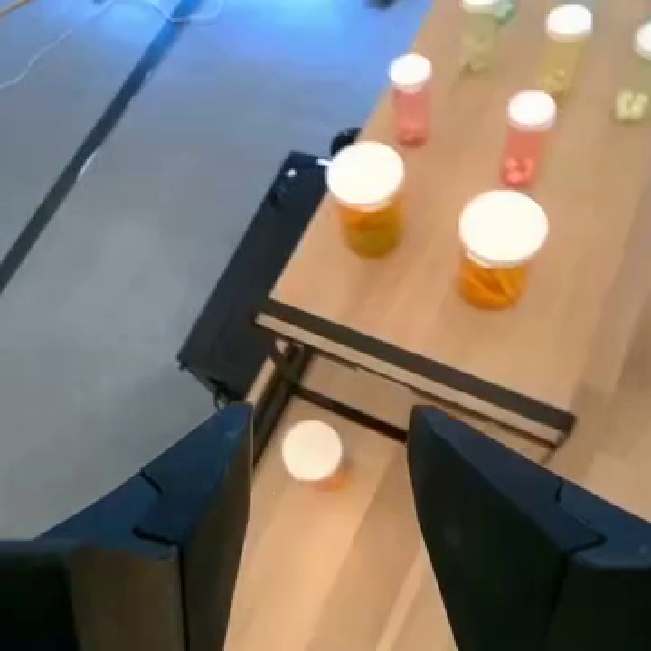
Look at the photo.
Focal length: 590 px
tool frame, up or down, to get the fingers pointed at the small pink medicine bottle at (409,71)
Up.

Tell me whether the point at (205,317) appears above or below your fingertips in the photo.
Above.

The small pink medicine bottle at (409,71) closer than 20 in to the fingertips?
Yes.

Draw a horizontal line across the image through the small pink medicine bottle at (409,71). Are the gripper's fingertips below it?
Yes.

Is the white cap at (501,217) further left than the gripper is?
No.

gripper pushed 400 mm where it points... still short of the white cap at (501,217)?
No.

